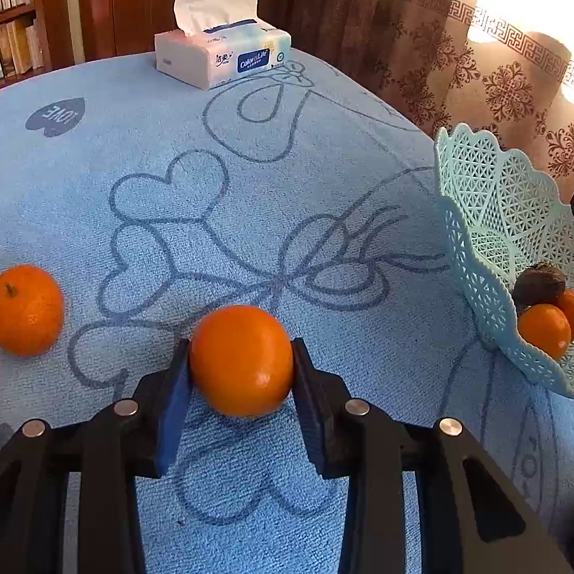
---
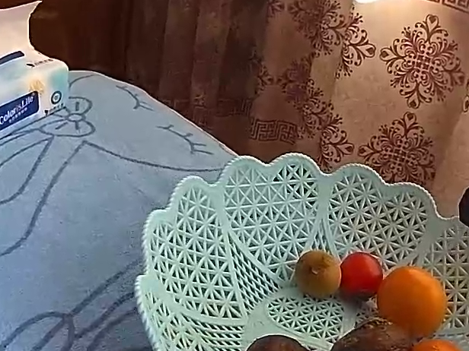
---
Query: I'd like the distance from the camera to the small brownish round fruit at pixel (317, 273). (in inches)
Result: 10.0 inches
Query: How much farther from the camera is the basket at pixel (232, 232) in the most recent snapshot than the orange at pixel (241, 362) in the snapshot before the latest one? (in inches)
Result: 6.4 inches
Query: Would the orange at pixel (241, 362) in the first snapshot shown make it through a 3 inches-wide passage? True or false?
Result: True
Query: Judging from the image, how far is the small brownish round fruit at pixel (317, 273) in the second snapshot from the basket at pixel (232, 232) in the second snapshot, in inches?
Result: 2.1 inches
